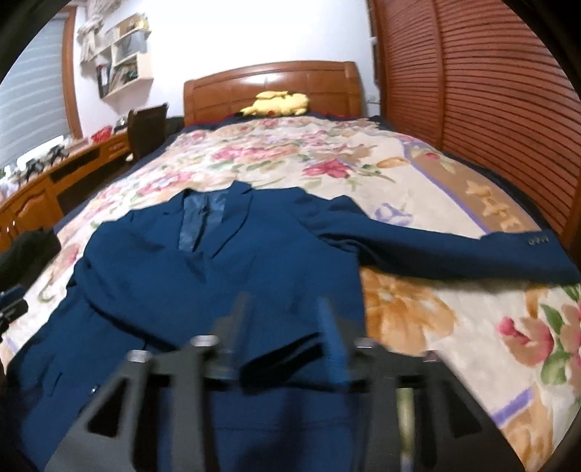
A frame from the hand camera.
| the dark blue suit jacket at (202, 262) distance to camera | 28.3 cm. |
| distance from camera to the spot at pixel (278, 376) | 14.6 cm. |
| the dark blue suit jacket at (202, 262) → the spot at pixel (118, 250) length | 15.1 cm. |
| depth reading for the spot at pixel (118, 250) | 27.4 cm. |
